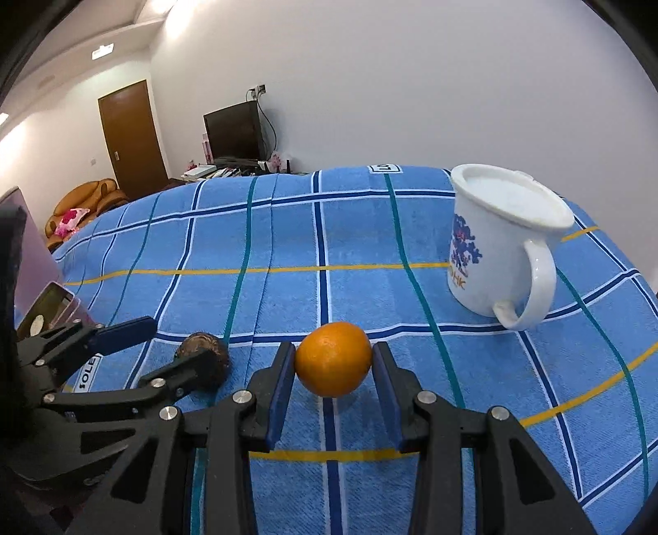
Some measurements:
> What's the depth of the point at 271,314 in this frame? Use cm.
18.9 cm
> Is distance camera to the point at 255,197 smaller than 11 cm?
nope
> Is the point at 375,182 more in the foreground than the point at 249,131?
yep
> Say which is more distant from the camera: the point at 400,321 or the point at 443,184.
the point at 443,184
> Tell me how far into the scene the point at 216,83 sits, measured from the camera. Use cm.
148.0 cm
